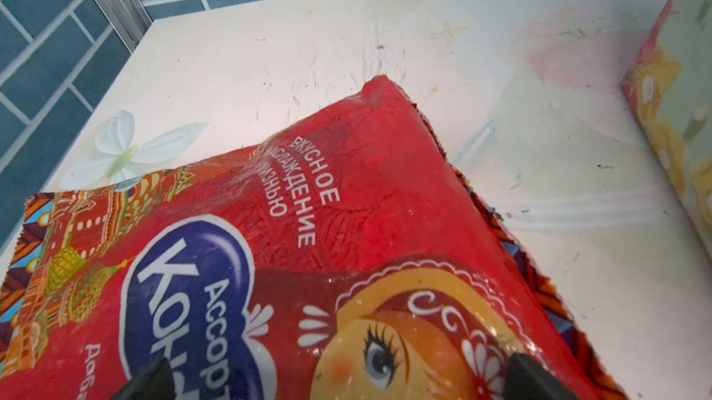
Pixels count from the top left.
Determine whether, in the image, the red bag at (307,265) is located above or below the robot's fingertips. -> above
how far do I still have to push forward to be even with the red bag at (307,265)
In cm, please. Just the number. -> 2.0
